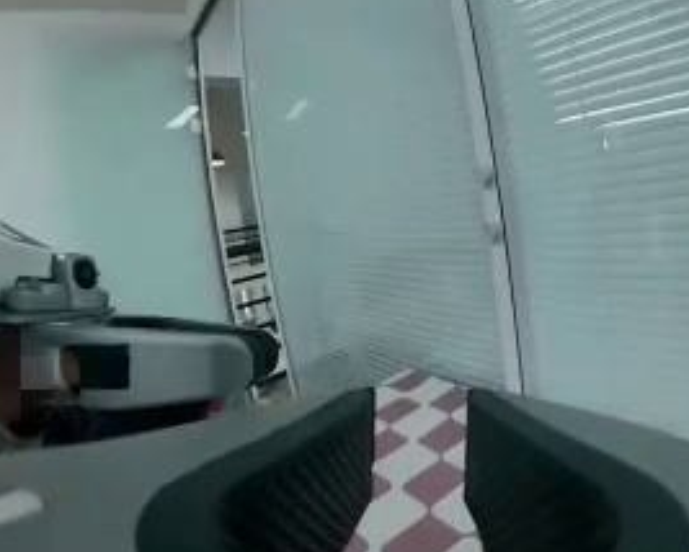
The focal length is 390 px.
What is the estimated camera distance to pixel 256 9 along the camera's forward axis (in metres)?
1.264

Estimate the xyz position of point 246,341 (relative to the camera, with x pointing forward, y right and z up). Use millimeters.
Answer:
(168, -41, -28)

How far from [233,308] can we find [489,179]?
214.9cm

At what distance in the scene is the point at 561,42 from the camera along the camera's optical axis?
17.63 inches

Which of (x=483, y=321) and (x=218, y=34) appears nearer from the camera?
(x=483, y=321)

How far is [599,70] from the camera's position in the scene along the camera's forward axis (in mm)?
416

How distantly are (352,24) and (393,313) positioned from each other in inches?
28.23

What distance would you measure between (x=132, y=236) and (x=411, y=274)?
188.2 cm

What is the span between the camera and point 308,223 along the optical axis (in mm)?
1235

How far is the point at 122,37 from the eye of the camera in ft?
6.383

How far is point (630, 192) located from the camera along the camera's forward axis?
432mm

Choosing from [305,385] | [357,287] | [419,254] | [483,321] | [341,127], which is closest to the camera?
[483,321]

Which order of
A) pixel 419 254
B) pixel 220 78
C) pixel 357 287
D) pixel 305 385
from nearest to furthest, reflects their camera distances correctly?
pixel 419 254
pixel 357 287
pixel 305 385
pixel 220 78

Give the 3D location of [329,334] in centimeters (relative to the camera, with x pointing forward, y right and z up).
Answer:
(130.5, -5.2, -19.0)

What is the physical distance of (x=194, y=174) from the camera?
2297 mm

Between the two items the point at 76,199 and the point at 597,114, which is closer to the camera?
the point at 597,114

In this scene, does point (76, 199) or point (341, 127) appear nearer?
point (341, 127)

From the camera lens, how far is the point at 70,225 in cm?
198.1

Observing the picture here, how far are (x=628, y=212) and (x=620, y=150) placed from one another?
89 mm

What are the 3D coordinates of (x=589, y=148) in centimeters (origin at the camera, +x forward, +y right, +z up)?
(46.6, 34.8, 17.7)

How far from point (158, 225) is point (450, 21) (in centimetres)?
207.5

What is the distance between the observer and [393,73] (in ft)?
2.467

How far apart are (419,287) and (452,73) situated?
1.494 feet
